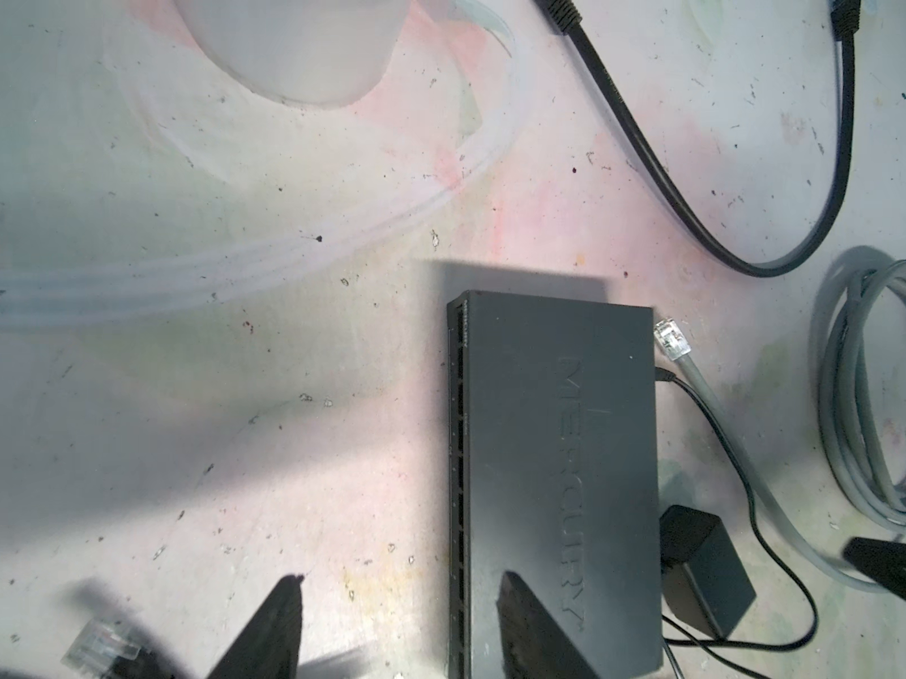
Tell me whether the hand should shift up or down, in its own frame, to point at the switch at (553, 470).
Down.

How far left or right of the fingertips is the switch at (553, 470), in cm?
6.9 centimetres right.

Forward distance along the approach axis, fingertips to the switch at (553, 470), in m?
0.066 metres.

